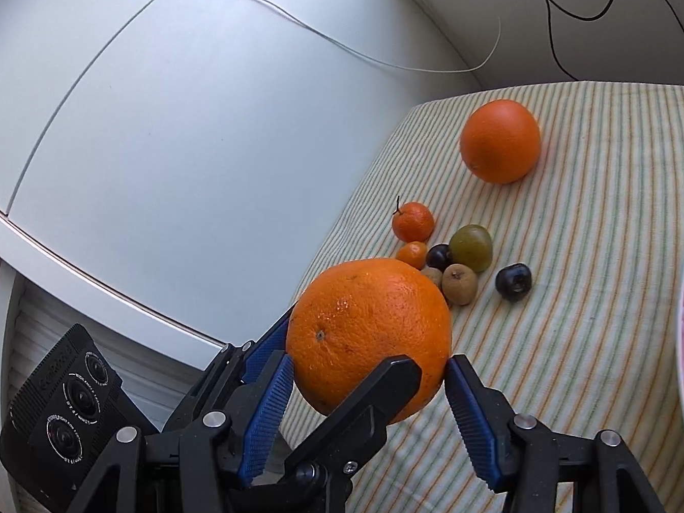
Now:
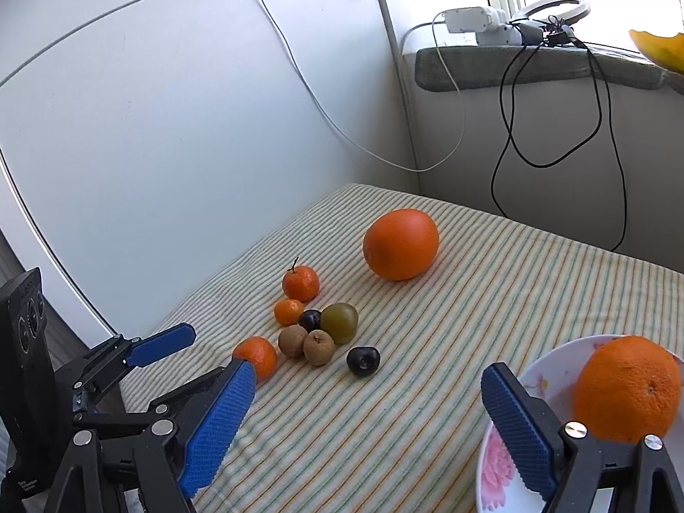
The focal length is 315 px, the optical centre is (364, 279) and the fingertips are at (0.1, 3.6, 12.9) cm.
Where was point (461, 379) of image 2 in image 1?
[623, 270]
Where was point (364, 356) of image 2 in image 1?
[514, 277]
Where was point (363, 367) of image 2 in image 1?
[517, 290]
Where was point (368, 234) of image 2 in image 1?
[464, 142]
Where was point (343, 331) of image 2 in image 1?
[479, 256]
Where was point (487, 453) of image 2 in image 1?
[683, 354]
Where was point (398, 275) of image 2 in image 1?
[512, 175]
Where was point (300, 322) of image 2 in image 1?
[430, 263]
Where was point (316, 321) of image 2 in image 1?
[446, 256]
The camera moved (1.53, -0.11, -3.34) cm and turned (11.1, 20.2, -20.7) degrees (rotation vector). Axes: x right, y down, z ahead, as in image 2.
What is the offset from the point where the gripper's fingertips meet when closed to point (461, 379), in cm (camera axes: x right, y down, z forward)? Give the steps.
Same point in image 1: (623, 270)
Lens distortion: too large to triangulate
Estimated depth ≈ 20.7 cm
Right of the camera ≈ 6.8 cm
Down from the camera ≈ 7.1 cm
Offset = (right, down, depth) - fingertips = (6.8, 7.1, 20.7) - (0.1, 3.6, 12.9) = (6.7, 3.5, 7.8) cm
Between the fingers? no
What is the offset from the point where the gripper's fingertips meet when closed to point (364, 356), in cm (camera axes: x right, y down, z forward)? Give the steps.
Same point in image 1: (514, 277)
Lens distortion: too large to triangulate
Estimated depth ≈ 22.2 cm
Right of the camera ≈ 0.0 cm
Down from the camera ≈ 5.6 cm
Offset = (right, down, depth) - fingertips = (0.0, 5.6, 22.2) - (0.1, 3.6, 12.9) = (-0.1, 2.0, 9.3) cm
Between the fingers? no
